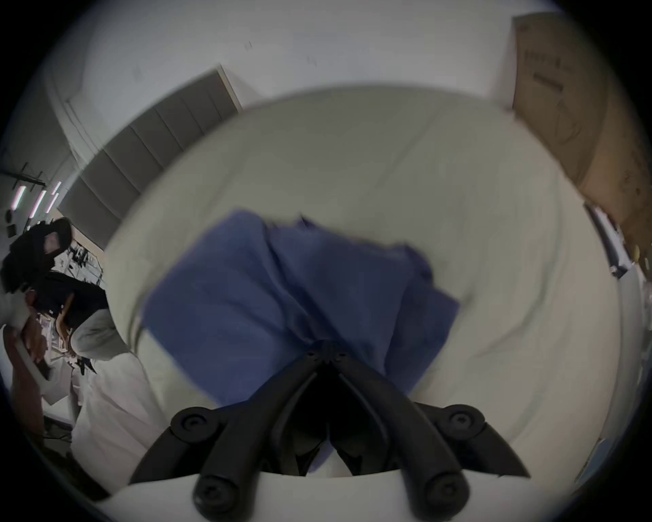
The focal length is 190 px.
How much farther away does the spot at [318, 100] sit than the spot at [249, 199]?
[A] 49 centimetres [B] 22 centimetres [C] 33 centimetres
B
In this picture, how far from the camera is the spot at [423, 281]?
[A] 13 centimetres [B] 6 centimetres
A
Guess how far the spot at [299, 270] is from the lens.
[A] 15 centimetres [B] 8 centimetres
A
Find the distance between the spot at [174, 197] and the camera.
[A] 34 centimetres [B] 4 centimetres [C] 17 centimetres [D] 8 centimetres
A
